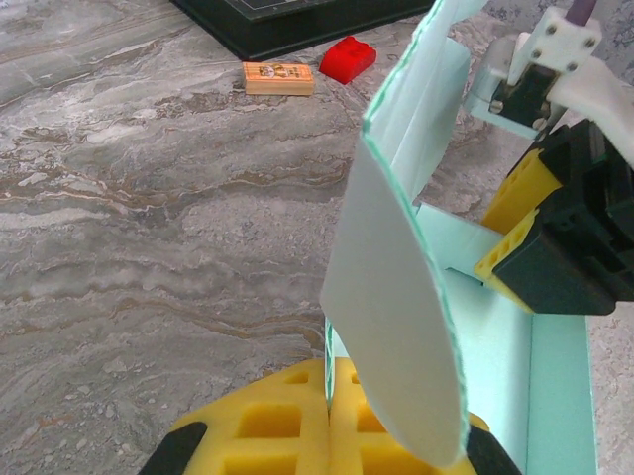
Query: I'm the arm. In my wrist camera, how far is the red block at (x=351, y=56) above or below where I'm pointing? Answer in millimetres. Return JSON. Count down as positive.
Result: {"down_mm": -69}
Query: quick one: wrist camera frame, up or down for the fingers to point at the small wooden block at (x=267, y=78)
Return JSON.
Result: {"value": "up"}
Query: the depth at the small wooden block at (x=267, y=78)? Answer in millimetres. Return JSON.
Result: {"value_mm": 335}
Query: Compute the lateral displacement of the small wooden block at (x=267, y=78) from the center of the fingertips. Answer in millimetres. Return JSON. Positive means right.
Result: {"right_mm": -51}
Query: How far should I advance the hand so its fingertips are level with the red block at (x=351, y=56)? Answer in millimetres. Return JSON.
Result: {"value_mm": 343}
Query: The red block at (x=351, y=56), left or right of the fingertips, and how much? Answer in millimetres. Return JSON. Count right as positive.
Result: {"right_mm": 23}
